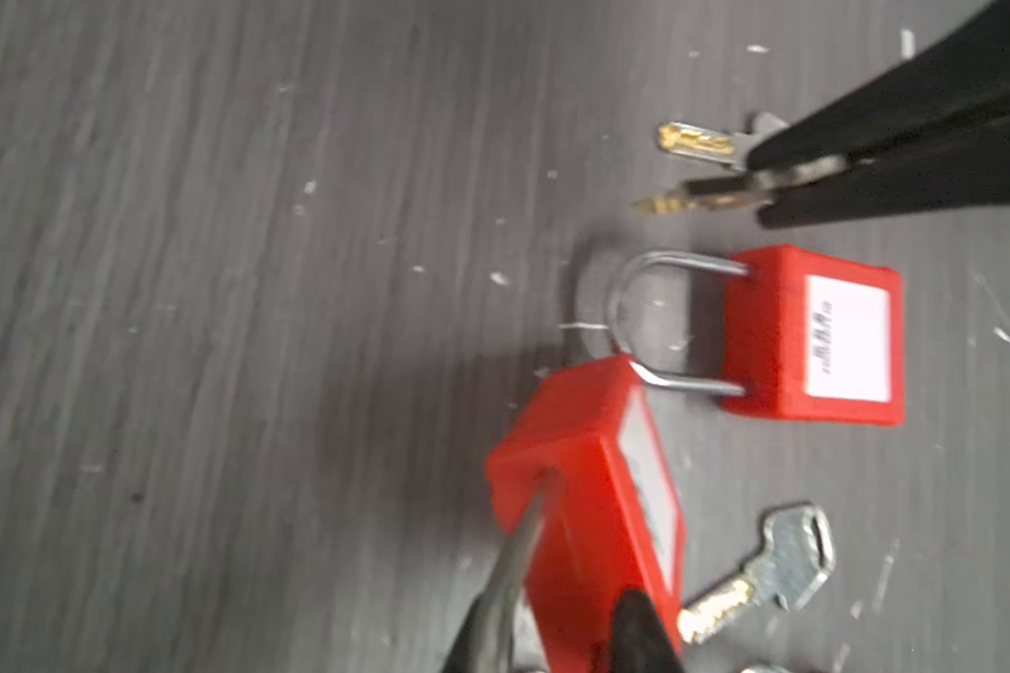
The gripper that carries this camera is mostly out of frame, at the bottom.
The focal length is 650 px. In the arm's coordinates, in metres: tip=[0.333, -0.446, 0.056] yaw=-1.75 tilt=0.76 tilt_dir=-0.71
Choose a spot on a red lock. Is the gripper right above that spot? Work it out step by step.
Red lock: at (581, 441)
Where the gripper would land: (552, 636)
Error right in the image ≈ 0.001 m
Error up in the image ≈ 0.026 m
Image right, in the arm's axes = (cos(yaw), sin(yaw)) = (cos(-1.75), sin(-1.75)) = (-0.178, -0.984)
Image up, in the arm's axes = (-sin(yaw), cos(yaw)) = (0.984, -0.178)
Move = error right × image right + error up × image up = 0.001 × (-0.178, -0.984) + 0.026 × (0.984, -0.178) = (0.025, -0.006) m
Goal = tip + move = (0.333, -0.446) + (0.025, -0.006) = (0.358, -0.452) m
Length of the move = √(0.025² + (-0.006)²) = 0.026 m
Lined up (within 0.02 m)? 0.026 ≥ 0.02, so no
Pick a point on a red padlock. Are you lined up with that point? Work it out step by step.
Red padlock: at (809, 312)
Where the gripper would land: (552, 636)
Error right in the image ≈ 0.080 m
Error up in the image ≈ 0.049 m
Image right, in the arm's axes = (cos(yaw), sin(yaw)) = (cos(-1.75), sin(-1.75)) = (-0.178, -0.984)
Image up, in the arm's axes = (-sin(yaw), cos(yaw)) = (0.984, -0.178)
Move = error right × image right + error up × image up = 0.080 × (-0.178, -0.984) + 0.049 × (0.984, -0.178) = (0.034, -0.087) m
Goal = tip + move = (0.333, -0.446) + (0.034, -0.087) = (0.367, -0.533) m
Length of the move = √(0.034² + (-0.087)²) = 0.093 m
Lined up (within 0.02 m)? 0.093 ≥ 0.02, so no
